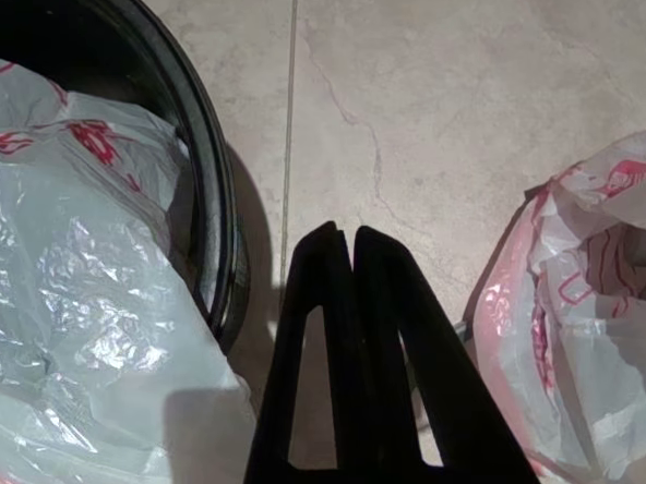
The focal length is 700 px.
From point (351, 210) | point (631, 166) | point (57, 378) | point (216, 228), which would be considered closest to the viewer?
point (57, 378)

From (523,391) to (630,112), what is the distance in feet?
0.763

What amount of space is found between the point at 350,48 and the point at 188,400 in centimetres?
38.8

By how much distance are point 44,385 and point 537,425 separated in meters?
0.307

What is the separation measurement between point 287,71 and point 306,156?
0.065m

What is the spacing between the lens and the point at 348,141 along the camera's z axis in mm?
523

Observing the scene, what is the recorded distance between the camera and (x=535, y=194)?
19.14 inches

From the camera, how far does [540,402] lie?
430mm

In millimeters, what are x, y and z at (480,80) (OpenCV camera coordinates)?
(115, -118, 528)

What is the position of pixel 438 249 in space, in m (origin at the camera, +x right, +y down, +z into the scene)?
(0.083, 0.006, 0.515)

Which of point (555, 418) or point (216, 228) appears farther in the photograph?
point (555, 418)

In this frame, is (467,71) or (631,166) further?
(467,71)

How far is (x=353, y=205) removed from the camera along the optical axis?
1.700 ft

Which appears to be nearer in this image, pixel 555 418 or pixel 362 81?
pixel 555 418

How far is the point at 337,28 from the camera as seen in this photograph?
0.531 meters

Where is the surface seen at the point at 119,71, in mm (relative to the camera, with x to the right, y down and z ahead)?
(-87, -72, 300)

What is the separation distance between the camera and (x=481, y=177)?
0.520 meters

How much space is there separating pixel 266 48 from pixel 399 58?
0.099 metres

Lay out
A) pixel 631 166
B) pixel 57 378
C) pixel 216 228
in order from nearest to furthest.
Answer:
1. pixel 57 378
2. pixel 216 228
3. pixel 631 166

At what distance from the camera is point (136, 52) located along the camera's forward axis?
27.5 centimetres

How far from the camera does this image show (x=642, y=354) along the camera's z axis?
0.404m

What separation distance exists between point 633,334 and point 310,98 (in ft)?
0.896

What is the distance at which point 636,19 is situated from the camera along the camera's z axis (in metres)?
0.535
